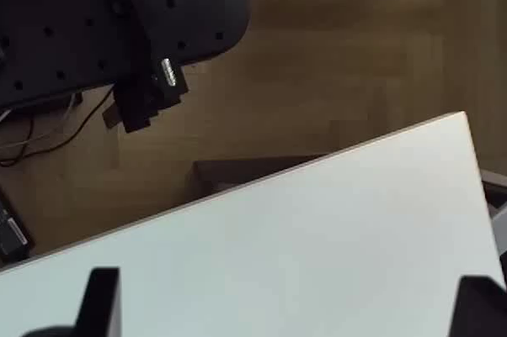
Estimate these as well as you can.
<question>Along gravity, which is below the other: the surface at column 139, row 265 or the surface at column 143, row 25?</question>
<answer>surface at column 139, row 265</answer>
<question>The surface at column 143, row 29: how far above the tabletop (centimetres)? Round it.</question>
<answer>4</answer>
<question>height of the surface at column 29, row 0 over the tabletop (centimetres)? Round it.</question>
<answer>3</answer>
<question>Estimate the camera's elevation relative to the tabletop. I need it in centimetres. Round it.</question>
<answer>48</answer>
